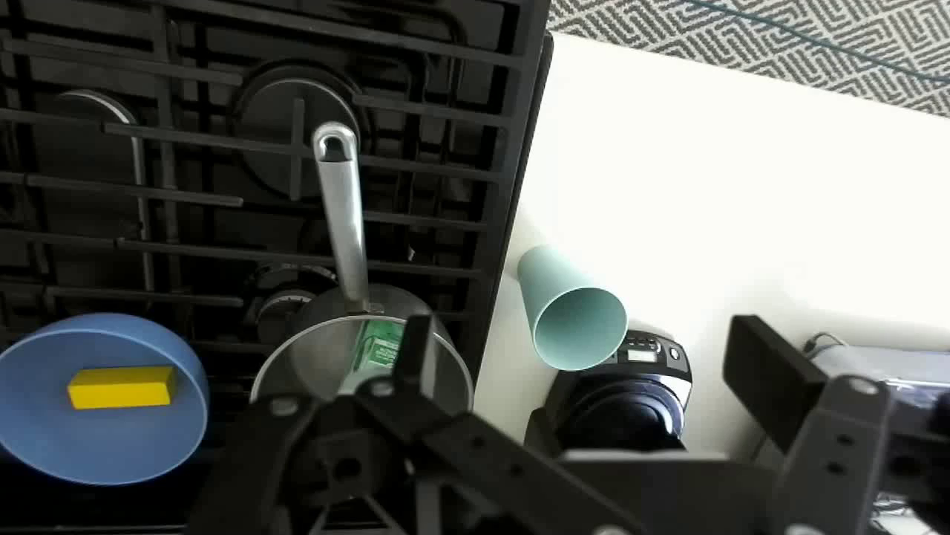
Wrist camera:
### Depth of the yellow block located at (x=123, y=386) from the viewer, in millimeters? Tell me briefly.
From the viewpoint of this photo, the yellow block located at (x=123, y=386) is 505 mm away.

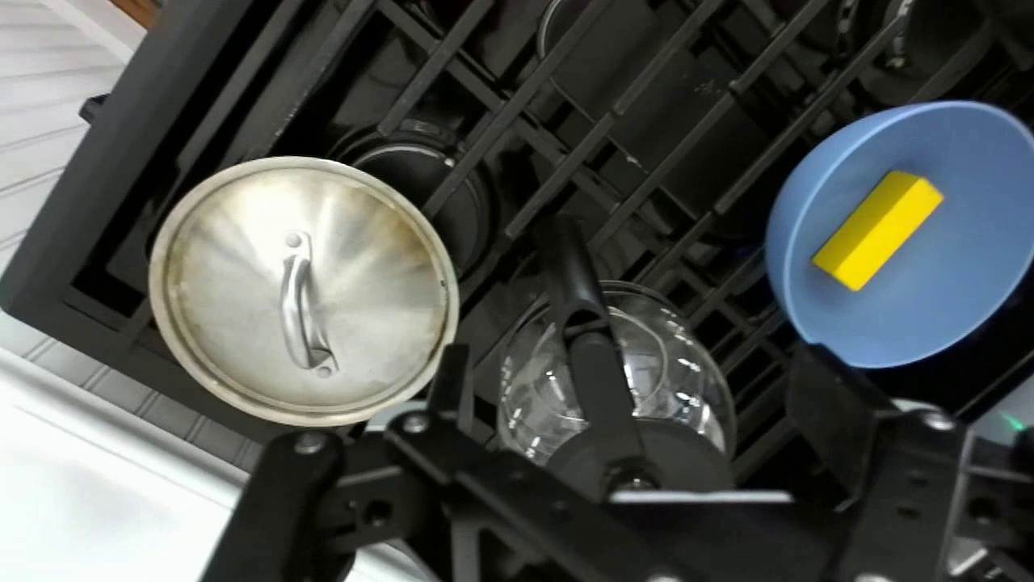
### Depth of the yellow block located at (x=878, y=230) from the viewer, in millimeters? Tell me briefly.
From the viewpoint of this photo, the yellow block located at (x=878, y=230) is 396 mm away.

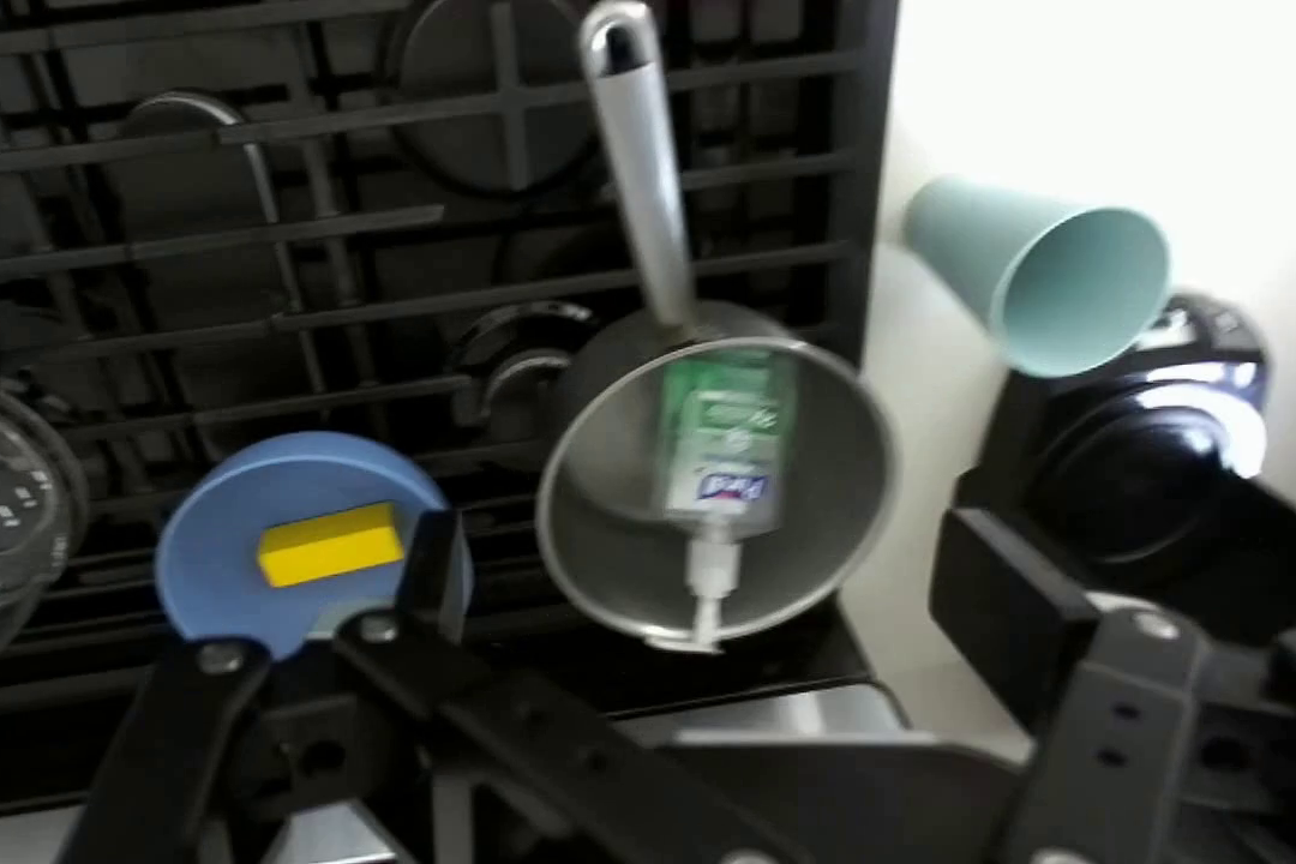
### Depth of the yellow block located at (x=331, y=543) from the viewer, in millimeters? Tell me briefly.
From the viewpoint of this photo, the yellow block located at (x=331, y=543) is 529 mm away.

